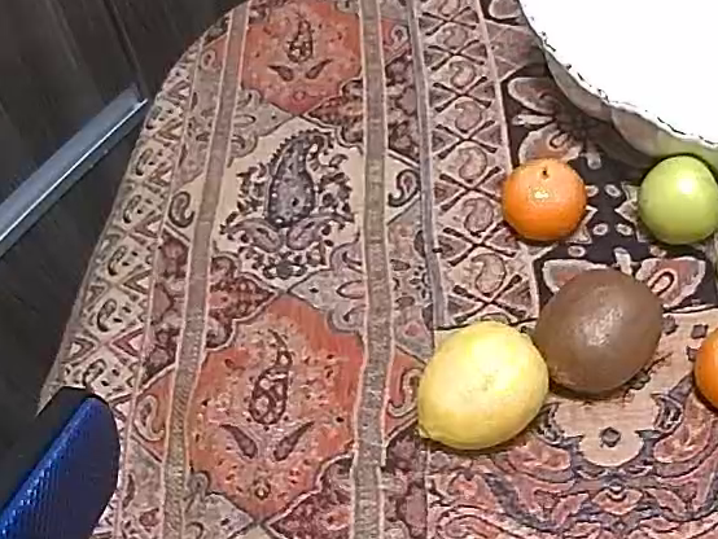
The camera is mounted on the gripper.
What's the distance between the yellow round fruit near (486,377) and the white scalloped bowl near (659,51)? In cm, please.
Approx. 29.6 cm.
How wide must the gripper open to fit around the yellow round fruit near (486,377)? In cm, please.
Approx. 5.3 cm.
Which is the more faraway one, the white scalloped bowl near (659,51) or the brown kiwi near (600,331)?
The white scalloped bowl.
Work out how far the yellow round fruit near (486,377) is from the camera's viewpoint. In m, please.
Approx. 0.337 m.
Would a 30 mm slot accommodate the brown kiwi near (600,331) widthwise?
No.
